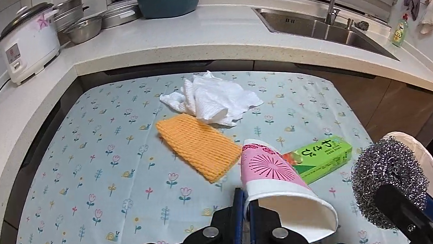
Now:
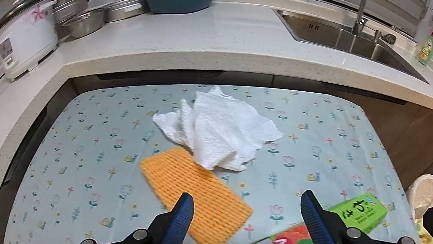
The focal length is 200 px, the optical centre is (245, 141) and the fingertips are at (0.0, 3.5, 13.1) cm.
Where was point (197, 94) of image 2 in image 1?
[194, 77]
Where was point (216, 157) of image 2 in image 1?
[214, 111]
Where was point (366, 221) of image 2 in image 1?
[334, 153]
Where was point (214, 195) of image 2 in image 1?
[213, 141]
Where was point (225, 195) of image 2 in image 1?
[222, 140]
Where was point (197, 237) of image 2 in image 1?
[202, 170]
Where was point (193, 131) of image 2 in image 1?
[194, 99]
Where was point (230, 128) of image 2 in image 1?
[222, 98]
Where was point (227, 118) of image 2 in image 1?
[219, 92]
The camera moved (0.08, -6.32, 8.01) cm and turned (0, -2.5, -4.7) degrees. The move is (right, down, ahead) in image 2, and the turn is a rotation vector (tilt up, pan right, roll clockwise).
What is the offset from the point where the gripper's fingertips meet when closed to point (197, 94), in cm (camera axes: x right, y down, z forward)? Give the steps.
Same point in image 1: (194, 77)
Lens distortion: too large to triangulate
Estimated depth ≈ 30.4 cm
Right of the camera ≈ -7.7 cm
Down from the camera ≈ -7.4 cm
Offset = (right, down, depth) - fingertips = (-7.7, -7.4, 30.4) - (0.0, 3.5, 13.1) = (-7.7, -10.9, 17.3) cm
If I closed now, would that point be between the fingertips? no
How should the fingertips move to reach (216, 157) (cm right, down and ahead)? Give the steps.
Same point in image 1: (214, 111)
Lens distortion: small
Without the rotation = (214, 111) rotated by (0, 2.5, 4.7) degrees = (225, 109)
Shift in y = 109 - 157 = -48 px
Pixels from centre = 109 - 141 = -32 px
Depth = (focal length · move down - pixels from centre · move ahead) / shift = (200 · (-6.32) - (-32) · 8.01) / (-48) = (-1264 - (-256.32)) / (-48) = -1007.68 / (-48) = 21.0 cm
Right of the camera = (x - centre x) · depth / focal length = (216 - 245) · 21.0 / 200 = -3.0 cm
Down from the camera = (y - centre y) · depth / focal length = (157 - 141) · 21.0 / 200 = 1.7 cm
Offset = (right, down, depth) - fingertips = (-3.0, 1.7, 21.0) - (0.0, 3.5, 13.1) = (-3.0, -1.8, 7.9) cm
If I closed now, would that point be between the fingertips? no
